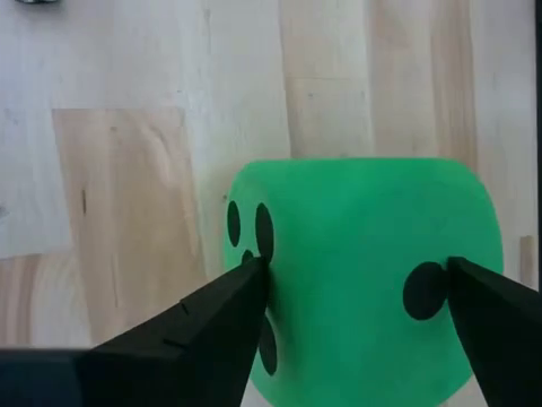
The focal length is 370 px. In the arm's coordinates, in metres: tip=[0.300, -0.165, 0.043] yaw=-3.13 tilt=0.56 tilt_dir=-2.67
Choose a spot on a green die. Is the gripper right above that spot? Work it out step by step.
Green die: pixel (352, 221)
Where the gripper would land: (359, 270)
Gap right in the picture ≈ -0.014 m
Gap up in the picture ≈ 0.018 m
Picture right, in the arm's axes = (cos(yaw), sin(yaw)) = (cos(-3.13), sin(-3.13)) = (-1.000, -0.012)
Picture up, in the arm's axes = (-sin(yaw), cos(yaw)) = (0.012, -1.000)
Move = gap right · picture right + gap up · picture up = -0.014 · (-1.000, -0.012) + 0.018 · (0.012, -1.000) = (0.014, -0.018) m
New position = tip + move = (0.300, -0.165) + (0.014, -0.018) = (0.314, -0.183) m
Length of the move = √(0.014² + (-0.018)²) = 0.023 m
Lined up (within 0.02 m)? 0.023 ≥ 0.02, so no
